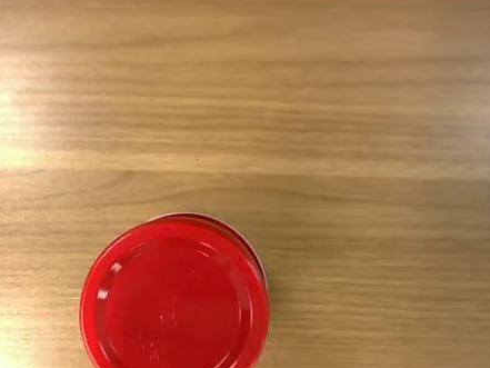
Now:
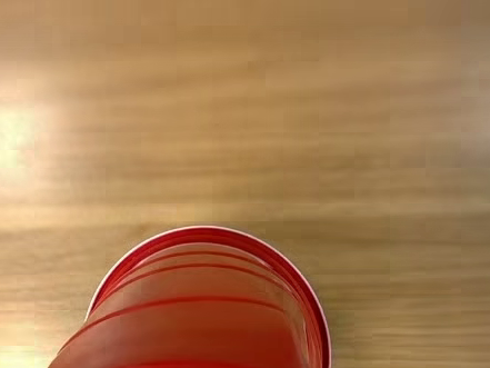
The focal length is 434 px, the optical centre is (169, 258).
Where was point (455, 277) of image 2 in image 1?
[404, 234]
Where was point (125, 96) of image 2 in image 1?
[118, 49]
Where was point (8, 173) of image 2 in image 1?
[3, 115]
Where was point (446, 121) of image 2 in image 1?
[408, 94]
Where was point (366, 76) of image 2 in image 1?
[340, 47]
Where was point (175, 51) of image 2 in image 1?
[167, 11]
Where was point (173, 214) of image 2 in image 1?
[156, 162]
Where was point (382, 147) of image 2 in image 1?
[350, 113]
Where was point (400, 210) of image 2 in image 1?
[361, 172]
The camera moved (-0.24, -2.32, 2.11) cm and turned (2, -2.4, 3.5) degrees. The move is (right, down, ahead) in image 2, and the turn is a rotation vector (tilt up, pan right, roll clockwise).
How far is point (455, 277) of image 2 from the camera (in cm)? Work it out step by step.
In image 1: (404, 234)
Lens distortion: small
Corrected for the turn = (404, 234) rotated by (-2, 2.4, -3.5) degrees = (426, 234)
Disparity in y = 234 - 277 = -43 px
Pixels from centre = 234 - 258 = -24 px
Depth = (focal length × move down - pixels from centre × move ahead) / disparity = (434 × (-2.32) - (-24) × 2.11) / (-43) = (-1006.88 - (-50.64)) / (-43) = -956.24 / (-43) = 22.2 cm
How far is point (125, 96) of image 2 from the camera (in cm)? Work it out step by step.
In image 1: (118, 49)
Lens distortion: small
Corrected for the turn = (118, 49) rotated by (-2, 2.4, -3.5) degrees = (125, 71)
Disparity in y = 71 - 96 = -25 px
Pixels from centre = 71 - 258 = -187 px
Depth = (focal length × move down - pixels from centre × move ahead) / disparity = (434 × (-2.32) - (-187) × 2.11) / (-25) = (-1006.88 - (-394.57)) / (-25) = -612.31 / (-25) = 24.5 cm
